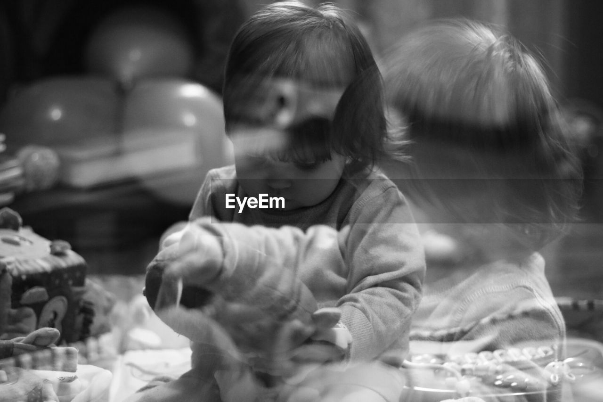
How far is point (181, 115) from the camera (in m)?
2.766
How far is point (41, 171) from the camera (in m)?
2.378
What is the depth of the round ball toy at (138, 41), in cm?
331.6
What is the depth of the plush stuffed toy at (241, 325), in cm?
157.2
